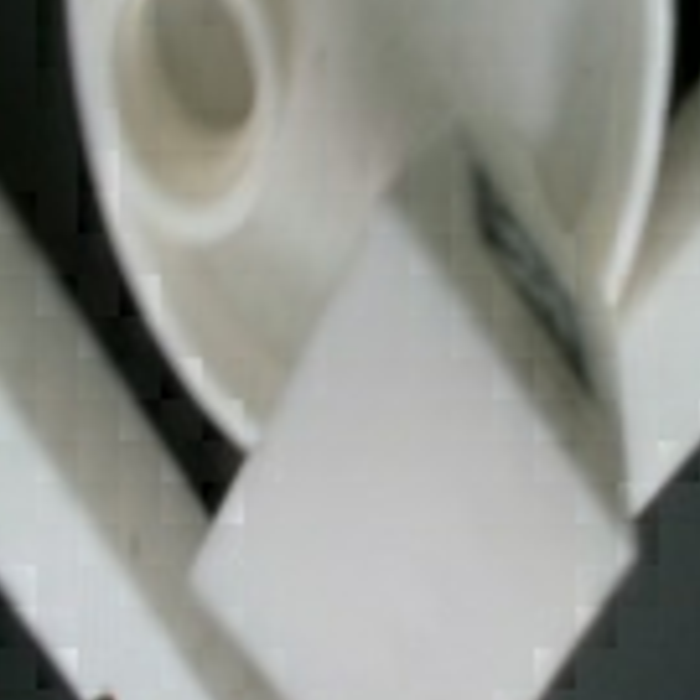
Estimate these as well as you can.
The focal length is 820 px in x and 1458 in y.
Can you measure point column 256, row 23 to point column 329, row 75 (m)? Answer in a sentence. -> I get 0.016 meters.
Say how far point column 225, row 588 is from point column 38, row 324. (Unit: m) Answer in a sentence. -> The distance is about 0.104 meters.
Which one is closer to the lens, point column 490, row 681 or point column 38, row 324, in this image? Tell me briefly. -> Point column 490, row 681.
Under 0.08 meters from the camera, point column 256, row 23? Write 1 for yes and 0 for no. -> 0
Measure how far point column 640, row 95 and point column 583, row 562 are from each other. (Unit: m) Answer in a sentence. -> They're about 0.070 meters apart.
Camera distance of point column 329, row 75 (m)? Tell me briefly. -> Looks like 0.167 meters.
